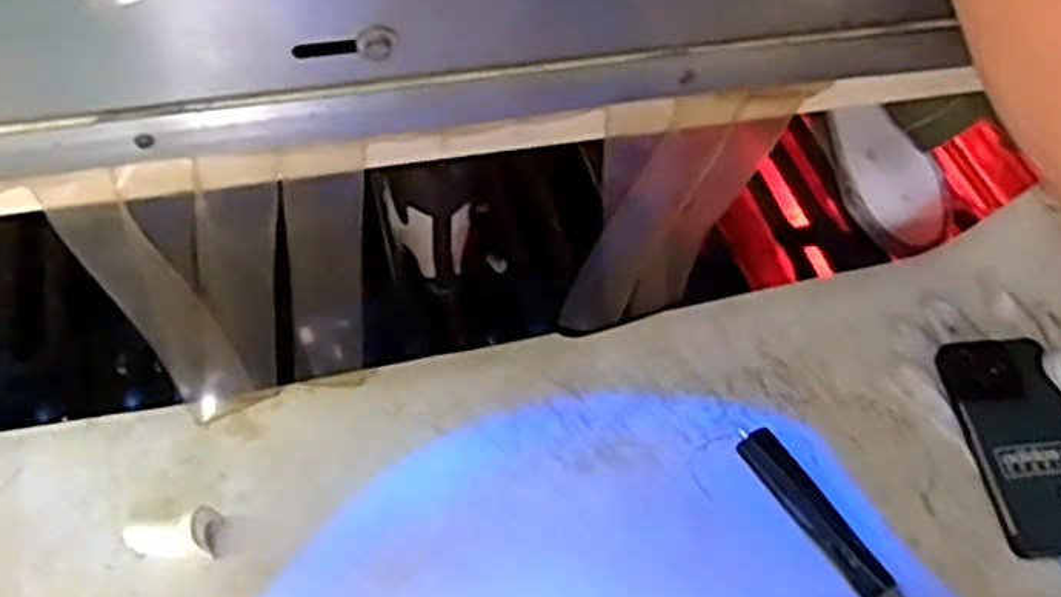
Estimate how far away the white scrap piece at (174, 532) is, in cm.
62.0
